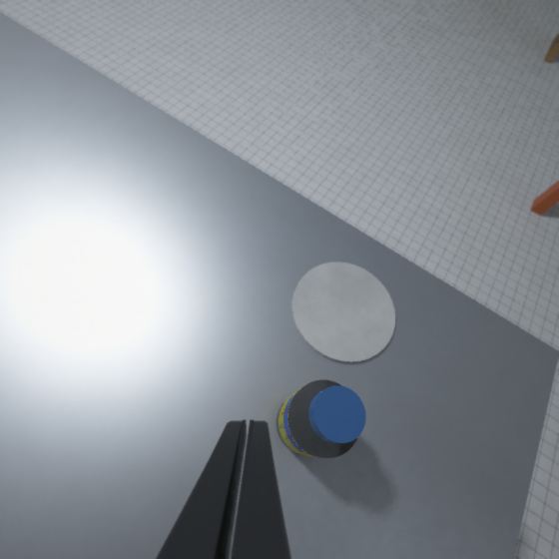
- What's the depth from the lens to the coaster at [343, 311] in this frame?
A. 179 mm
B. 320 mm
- B. 320 mm
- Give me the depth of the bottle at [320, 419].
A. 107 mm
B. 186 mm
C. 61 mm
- B. 186 mm
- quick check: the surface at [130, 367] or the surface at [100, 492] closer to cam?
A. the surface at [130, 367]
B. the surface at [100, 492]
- B. the surface at [100, 492]
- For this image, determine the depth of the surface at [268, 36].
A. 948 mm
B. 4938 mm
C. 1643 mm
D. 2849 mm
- C. 1643 mm
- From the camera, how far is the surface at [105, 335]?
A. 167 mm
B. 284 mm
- B. 284 mm
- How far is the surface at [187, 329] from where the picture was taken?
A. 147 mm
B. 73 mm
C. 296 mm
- C. 296 mm
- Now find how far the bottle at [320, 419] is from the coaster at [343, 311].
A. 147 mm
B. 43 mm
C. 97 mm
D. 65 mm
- A. 147 mm
